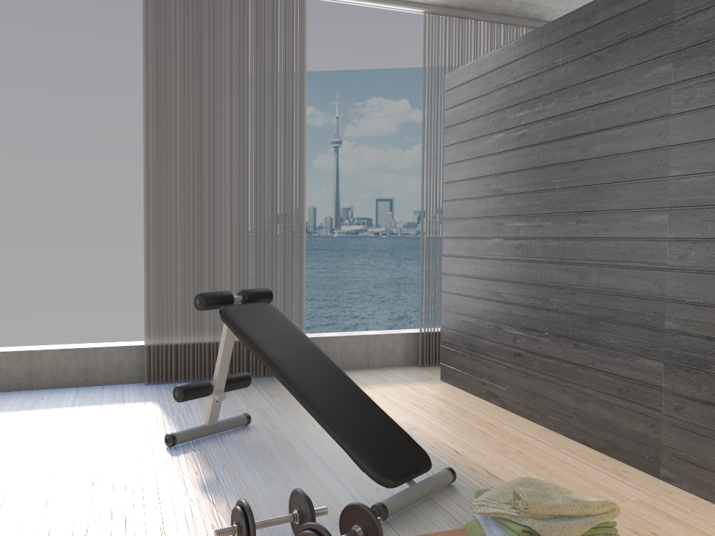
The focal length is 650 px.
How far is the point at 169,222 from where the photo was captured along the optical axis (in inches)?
171

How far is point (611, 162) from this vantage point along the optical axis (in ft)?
9.77

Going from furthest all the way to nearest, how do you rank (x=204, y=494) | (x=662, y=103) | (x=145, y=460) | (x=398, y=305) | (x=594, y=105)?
(x=398, y=305)
(x=594, y=105)
(x=145, y=460)
(x=662, y=103)
(x=204, y=494)

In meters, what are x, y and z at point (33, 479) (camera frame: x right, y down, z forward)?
(-1.33, 0.87, 2.65)

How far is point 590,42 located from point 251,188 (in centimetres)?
239

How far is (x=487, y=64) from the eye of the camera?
3.96 metres

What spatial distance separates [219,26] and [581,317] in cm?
303

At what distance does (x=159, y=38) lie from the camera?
168 inches

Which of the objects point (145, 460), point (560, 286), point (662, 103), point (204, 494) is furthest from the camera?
point (560, 286)

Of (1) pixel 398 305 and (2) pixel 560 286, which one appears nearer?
(2) pixel 560 286

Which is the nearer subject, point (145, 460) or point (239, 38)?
point (145, 460)

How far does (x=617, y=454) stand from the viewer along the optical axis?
9.70 ft

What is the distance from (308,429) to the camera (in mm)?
3385

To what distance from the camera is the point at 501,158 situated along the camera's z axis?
3826mm

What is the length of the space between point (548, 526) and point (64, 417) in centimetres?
273

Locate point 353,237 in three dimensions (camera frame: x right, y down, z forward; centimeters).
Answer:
(-23, -161, 3431)

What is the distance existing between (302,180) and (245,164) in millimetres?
417

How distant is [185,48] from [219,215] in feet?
3.74

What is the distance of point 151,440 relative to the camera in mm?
3167

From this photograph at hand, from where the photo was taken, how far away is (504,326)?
12.5ft

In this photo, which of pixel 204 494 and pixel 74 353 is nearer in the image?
pixel 204 494

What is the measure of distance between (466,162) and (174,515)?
2.82 meters

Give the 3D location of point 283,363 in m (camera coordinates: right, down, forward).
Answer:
(-0.32, 0.41, 2.74)
